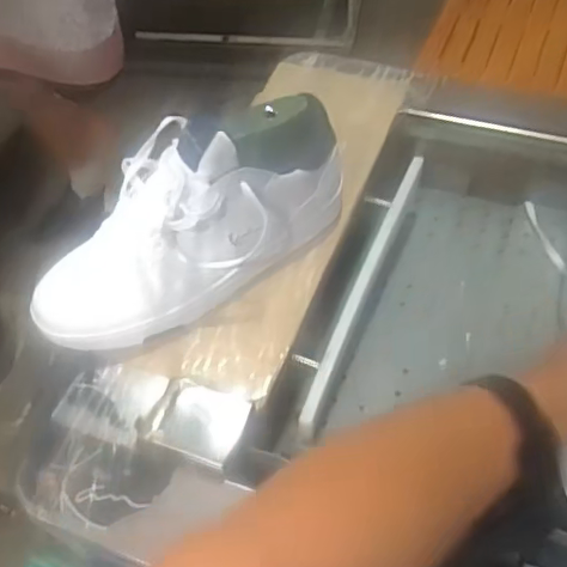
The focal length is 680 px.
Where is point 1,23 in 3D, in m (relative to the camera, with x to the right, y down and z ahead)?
(-0.484, -0.446, 1.187)

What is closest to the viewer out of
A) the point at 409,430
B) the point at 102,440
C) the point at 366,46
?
the point at 409,430

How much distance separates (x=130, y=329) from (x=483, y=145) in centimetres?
45.2

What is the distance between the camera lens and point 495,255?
0.694 m

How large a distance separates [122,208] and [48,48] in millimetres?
797

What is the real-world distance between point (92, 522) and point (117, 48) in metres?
0.987

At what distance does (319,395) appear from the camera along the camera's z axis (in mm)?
542

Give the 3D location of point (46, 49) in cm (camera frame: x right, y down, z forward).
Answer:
(-42.4, -41.7, 123.3)

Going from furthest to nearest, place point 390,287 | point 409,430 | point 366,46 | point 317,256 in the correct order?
point 366,46
point 390,287
point 317,256
point 409,430

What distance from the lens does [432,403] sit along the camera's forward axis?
309 mm

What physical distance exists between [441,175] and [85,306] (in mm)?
420

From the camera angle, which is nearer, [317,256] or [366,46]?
[317,256]

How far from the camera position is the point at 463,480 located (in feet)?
1.026

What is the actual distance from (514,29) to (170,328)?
77.8 cm

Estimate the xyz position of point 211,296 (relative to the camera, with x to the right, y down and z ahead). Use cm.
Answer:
(-6.1, 1.1, 57.3)

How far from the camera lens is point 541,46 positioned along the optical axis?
1.025 metres

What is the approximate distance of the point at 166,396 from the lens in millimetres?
538

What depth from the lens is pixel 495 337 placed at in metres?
0.620

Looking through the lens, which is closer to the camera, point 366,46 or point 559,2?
point 559,2

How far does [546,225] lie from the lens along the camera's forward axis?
2.327 feet

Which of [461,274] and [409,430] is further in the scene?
[461,274]

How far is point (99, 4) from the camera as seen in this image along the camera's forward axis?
1.175m

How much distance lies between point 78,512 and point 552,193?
0.567 m
